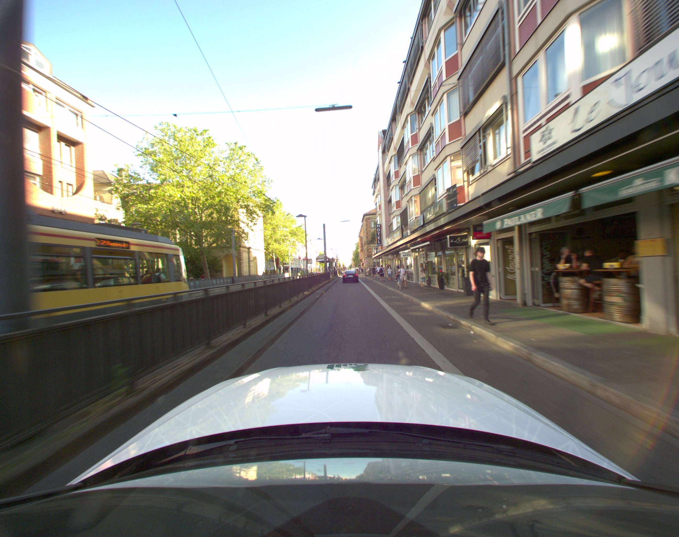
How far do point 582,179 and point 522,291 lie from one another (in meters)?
3.64

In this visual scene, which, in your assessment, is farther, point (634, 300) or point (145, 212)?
point (145, 212)

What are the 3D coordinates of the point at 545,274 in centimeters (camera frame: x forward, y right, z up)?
(760, 601, -23)

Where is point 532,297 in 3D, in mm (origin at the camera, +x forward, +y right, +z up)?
(7654, 5680, -902)

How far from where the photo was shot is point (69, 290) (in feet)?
23.3

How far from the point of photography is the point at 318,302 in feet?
38.7

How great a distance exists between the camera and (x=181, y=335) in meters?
3.40

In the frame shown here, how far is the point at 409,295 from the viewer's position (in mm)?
12818

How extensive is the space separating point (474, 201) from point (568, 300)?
383 centimetres

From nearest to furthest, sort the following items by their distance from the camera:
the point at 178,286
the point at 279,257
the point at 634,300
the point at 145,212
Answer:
the point at 634,300, the point at 178,286, the point at 145,212, the point at 279,257

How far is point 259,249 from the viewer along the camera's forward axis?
5238cm

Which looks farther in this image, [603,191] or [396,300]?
[396,300]

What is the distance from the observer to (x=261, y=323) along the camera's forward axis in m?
6.04

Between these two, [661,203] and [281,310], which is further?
[281,310]

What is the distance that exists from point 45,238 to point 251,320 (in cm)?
626

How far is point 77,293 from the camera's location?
7447 mm

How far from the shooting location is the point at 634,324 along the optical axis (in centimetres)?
497

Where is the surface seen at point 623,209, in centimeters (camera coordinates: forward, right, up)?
(503, 554, 112)

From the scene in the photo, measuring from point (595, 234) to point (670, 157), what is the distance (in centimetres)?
803

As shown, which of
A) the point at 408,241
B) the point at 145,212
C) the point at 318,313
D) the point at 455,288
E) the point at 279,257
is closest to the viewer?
the point at 318,313

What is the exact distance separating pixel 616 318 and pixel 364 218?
73618mm

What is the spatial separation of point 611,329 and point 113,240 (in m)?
13.7

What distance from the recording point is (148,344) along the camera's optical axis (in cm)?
286
